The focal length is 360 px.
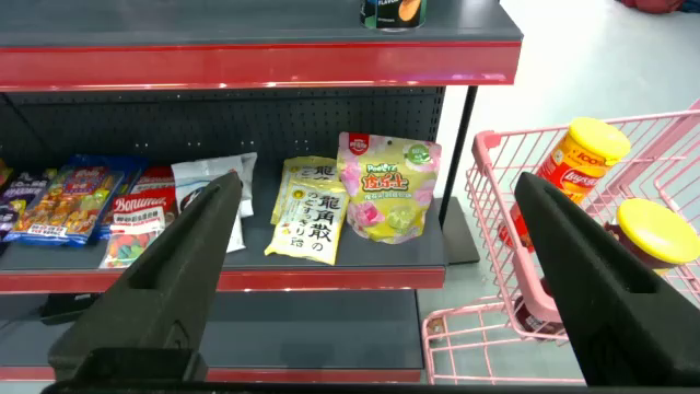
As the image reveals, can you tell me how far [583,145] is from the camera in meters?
0.414

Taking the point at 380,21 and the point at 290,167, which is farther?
the point at 290,167

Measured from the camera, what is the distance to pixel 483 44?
0.332 metres

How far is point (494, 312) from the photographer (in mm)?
1054

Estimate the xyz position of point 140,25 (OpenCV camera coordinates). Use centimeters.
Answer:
(-21.1, -17.8, 36.6)

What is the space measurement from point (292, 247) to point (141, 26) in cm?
40.8

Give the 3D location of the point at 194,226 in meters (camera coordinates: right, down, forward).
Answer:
(-0.041, 0.007, 0.096)

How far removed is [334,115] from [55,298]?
3.127 ft

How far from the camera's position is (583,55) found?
7.467ft

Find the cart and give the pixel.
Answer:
(489, 197)

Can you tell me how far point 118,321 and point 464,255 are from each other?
1.300 metres

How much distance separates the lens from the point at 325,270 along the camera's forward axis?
25.59 inches

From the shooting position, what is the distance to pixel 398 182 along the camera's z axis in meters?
0.600

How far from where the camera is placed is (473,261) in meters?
1.258

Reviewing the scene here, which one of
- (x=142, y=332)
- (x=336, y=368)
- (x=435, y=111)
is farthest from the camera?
(x=336, y=368)

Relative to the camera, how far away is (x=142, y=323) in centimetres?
6.9

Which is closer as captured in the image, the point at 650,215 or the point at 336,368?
the point at 650,215

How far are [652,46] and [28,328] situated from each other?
11.227 feet
